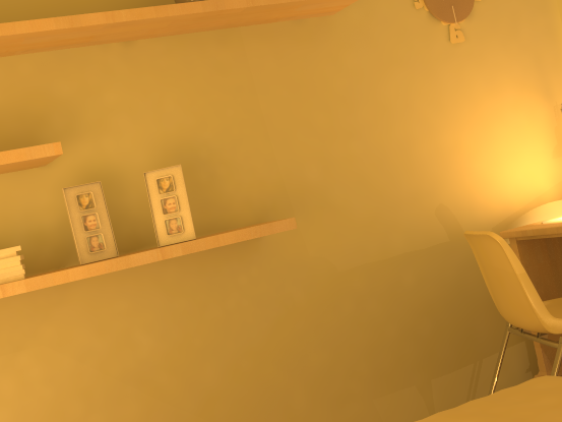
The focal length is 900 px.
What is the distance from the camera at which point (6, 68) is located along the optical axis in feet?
10.1

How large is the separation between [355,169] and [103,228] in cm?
112

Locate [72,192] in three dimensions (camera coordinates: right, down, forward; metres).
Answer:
(-0.70, -0.06, 2.99)

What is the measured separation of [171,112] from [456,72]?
4.34 ft

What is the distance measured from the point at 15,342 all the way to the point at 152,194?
67 centimetres

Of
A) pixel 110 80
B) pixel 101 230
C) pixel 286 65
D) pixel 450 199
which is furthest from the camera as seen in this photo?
pixel 450 199

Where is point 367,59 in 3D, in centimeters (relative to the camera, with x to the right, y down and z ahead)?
(36, -62, 371)

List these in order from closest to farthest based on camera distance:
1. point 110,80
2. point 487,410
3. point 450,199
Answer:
point 487,410 → point 110,80 → point 450,199

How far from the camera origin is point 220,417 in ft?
10.8

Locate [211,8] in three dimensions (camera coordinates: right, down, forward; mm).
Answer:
(-240, -703, 3098)

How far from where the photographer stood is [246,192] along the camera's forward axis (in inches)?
135

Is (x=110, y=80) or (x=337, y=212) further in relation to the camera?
(x=337, y=212)

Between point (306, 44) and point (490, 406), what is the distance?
178cm

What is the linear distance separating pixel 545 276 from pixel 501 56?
0.99 metres

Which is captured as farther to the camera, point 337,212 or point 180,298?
point 337,212

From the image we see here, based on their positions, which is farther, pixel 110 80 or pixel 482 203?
pixel 482 203

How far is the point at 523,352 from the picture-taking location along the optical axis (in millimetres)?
3920

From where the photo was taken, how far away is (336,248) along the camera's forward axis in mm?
3572

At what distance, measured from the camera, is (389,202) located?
3.70 meters

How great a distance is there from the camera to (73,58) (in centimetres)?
318

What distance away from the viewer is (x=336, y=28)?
12.0ft

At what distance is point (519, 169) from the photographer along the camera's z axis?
4.00 meters

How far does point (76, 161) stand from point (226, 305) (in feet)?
2.50
